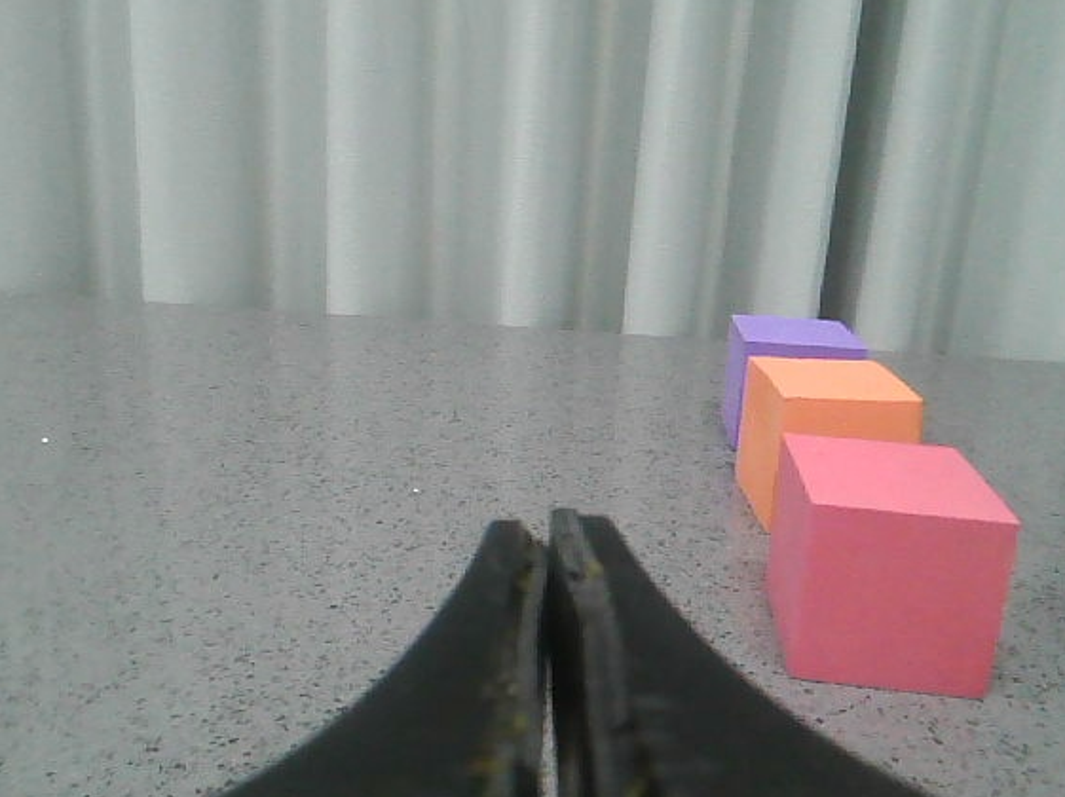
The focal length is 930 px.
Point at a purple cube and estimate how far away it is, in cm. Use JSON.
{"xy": [756, 334], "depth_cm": 48.5}
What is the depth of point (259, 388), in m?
0.543
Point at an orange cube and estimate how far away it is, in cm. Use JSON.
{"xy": [853, 399], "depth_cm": 38.0}
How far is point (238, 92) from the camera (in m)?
0.700
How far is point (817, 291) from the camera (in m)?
0.705
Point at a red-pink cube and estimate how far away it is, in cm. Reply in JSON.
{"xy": [891, 562], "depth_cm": 28.2}
